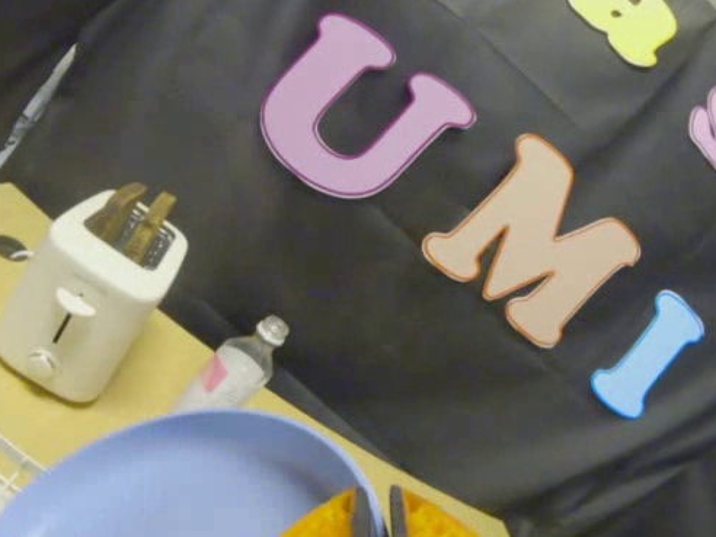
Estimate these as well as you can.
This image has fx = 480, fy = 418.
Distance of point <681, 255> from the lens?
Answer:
I'd estimate 0.789 m.
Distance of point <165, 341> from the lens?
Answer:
I'd estimate 0.610 m.
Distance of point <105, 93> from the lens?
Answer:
I'd estimate 0.694 m.
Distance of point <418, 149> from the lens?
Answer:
I'd estimate 0.753 m.
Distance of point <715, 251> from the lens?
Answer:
I'd estimate 0.787 m.
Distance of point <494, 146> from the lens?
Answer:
I'd estimate 0.755 m.
